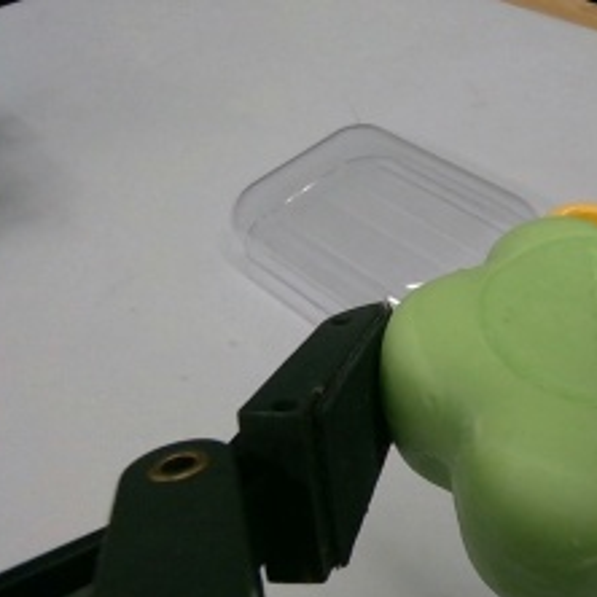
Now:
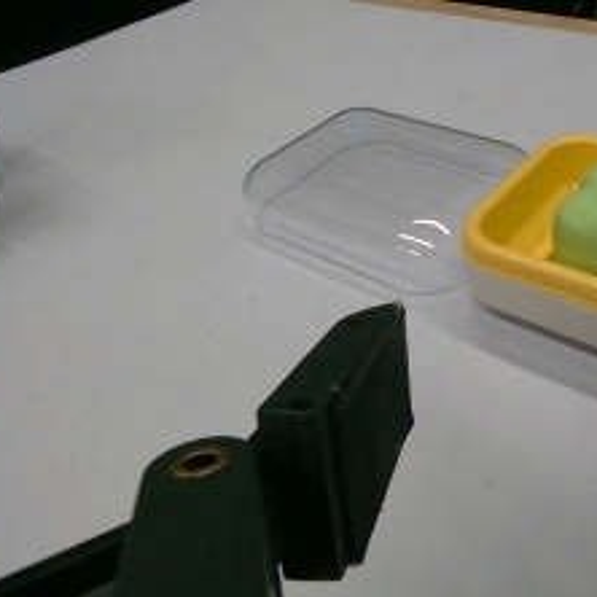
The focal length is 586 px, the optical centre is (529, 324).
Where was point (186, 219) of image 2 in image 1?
[174, 231]
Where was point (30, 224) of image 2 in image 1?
[11, 216]
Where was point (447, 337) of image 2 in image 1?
hidden
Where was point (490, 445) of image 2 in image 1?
[458, 556]
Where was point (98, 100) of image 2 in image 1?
[91, 62]
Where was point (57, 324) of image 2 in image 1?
[31, 347]
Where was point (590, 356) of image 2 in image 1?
hidden
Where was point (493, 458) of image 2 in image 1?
[458, 573]
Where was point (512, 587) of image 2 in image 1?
out of view
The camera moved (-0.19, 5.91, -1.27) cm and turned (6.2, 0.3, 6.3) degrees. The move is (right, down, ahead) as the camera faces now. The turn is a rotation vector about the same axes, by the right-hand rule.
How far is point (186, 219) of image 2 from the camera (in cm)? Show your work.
Match in image 1: (174, 231)
Lens distortion: small
With the camera's turn undone = (174, 231) rotated by (-6.2, -0.3, -6.3) degrees = (168, 334)
Parallax in y = 334 - 219 = 115 px
Pixels from centre = 334 - 324 = 10 px
Depth = (focal length * move down - pixels from centre * move ahead) / parallax = (586 * 5.91 - 10 * (-1.27)) / 115 = (3463.26 - (-12.7)) / 115 = 3475.96 / 115 = 30.2 cm
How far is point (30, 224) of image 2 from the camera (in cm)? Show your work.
Match in image 1: (11, 216)
Lens distortion: too large to triangulate
Depth ≈ 30.5 cm
